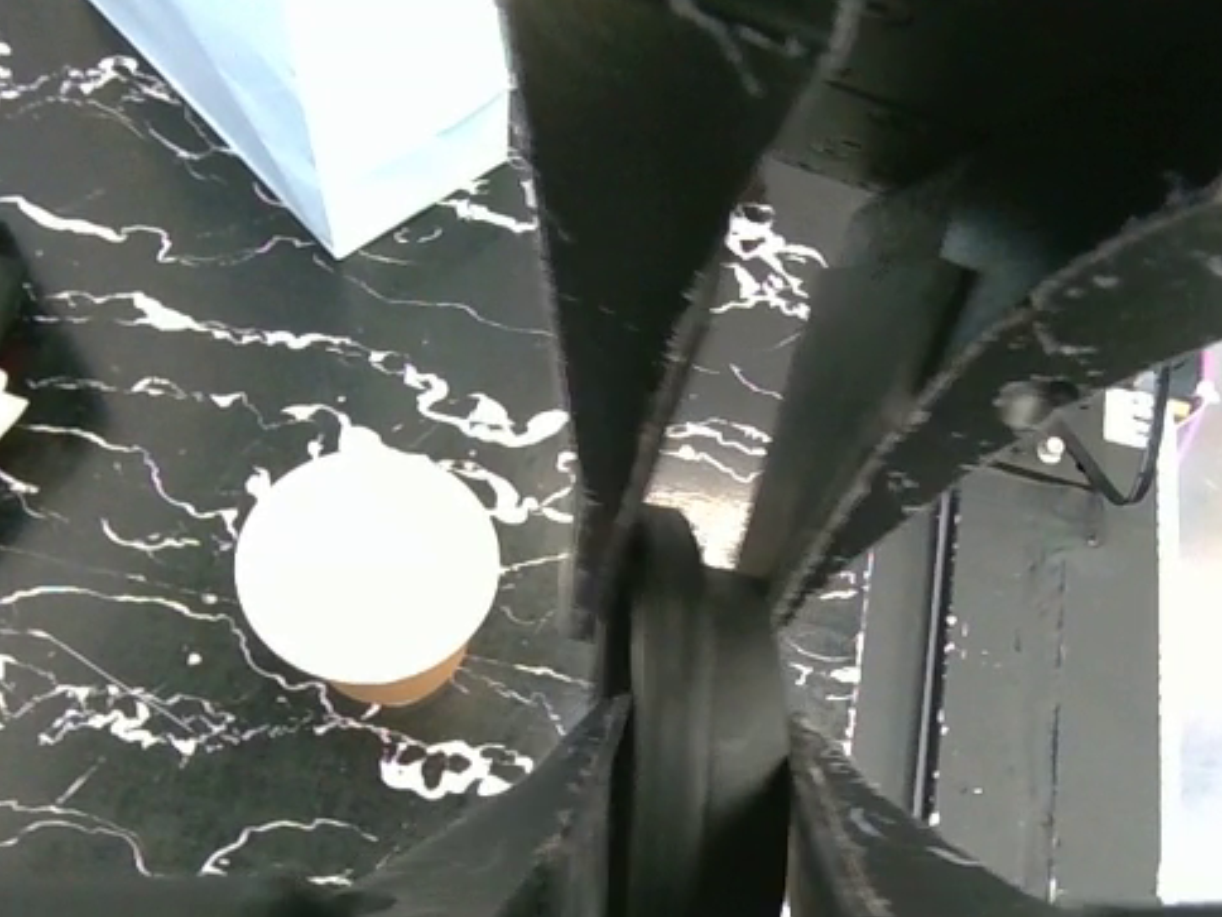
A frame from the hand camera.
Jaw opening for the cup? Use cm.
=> 8.8 cm
